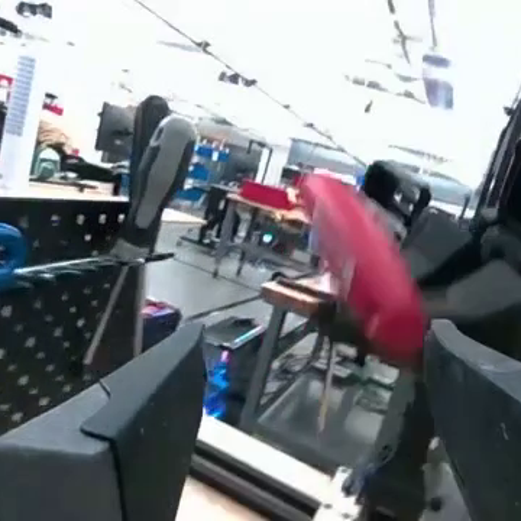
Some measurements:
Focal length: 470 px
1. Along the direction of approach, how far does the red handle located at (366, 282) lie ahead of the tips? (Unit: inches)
about 1.7 in
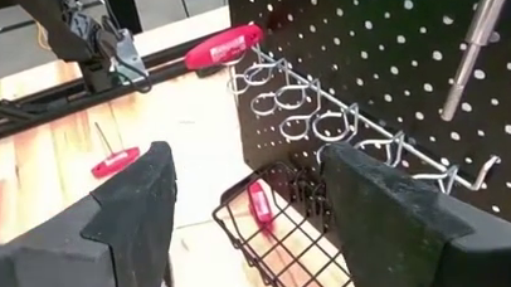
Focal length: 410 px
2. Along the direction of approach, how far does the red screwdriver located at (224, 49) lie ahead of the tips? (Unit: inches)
about 10.3 in
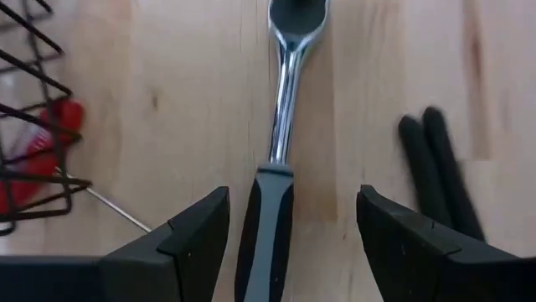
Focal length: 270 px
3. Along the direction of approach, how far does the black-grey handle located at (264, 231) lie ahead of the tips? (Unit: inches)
about 0.7 in
